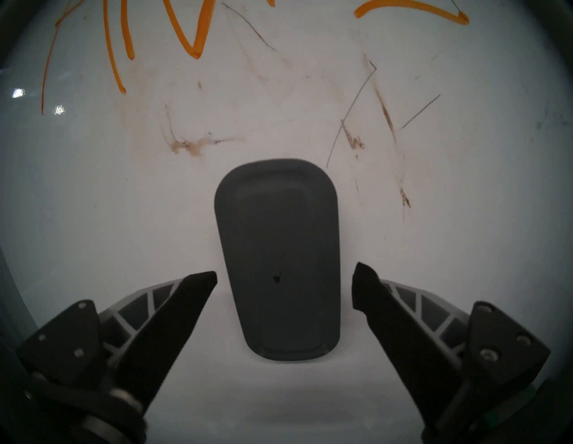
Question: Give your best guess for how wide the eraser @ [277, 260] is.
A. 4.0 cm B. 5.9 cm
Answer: B

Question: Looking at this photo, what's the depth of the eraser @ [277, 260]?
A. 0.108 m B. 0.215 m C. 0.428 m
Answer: A

